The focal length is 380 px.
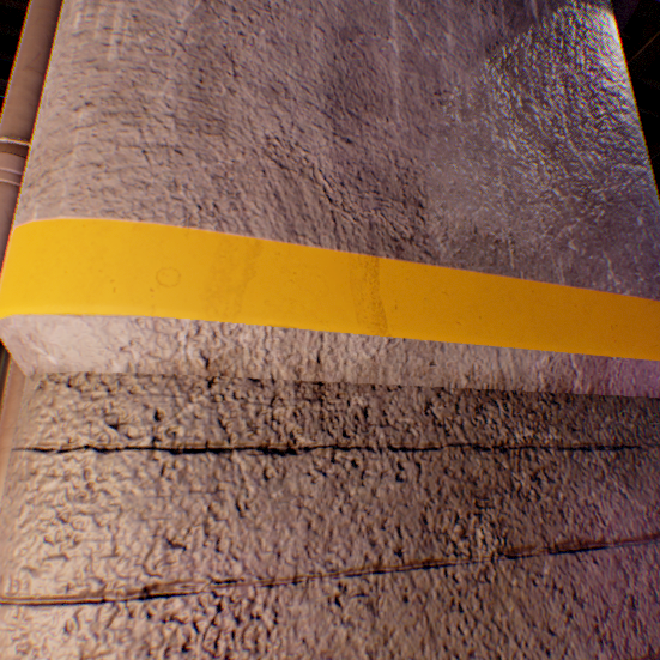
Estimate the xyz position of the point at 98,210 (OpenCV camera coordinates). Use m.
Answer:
(-0.74, -0.38, 1.24)

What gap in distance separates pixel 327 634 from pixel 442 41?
8.36 feet

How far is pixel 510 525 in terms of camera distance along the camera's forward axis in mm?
1401

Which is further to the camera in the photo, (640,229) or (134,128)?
(640,229)

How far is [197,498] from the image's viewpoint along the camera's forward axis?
111 cm

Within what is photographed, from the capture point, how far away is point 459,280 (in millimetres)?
1573

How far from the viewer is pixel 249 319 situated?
126cm

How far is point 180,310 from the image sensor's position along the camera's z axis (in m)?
1.20

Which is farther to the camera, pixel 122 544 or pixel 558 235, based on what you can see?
pixel 558 235

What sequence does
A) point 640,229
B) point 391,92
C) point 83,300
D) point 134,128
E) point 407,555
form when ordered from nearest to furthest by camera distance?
point 83,300 → point 407,555 → point 134,128 → point 391,92 → point 640,229

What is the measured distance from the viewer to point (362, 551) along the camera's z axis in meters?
1.21

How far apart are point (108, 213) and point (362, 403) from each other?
1043 millimetres

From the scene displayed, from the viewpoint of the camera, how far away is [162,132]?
4.47 feet

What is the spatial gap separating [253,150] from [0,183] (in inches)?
41.3

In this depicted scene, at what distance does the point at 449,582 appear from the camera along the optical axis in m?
1.27

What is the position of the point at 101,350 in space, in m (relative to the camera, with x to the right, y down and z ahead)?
(-0.69, 0.06, 1.15)

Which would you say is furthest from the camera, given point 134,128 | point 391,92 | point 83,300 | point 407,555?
point 391,92

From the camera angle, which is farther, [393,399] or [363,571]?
[393,399]

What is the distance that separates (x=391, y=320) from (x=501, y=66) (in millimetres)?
1611

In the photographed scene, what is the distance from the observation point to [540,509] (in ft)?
4.79

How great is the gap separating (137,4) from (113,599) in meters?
2.01

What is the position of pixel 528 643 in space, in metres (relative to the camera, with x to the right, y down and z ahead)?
(0.70, 1.10, 1.29)

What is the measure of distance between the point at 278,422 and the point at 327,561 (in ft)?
1.51
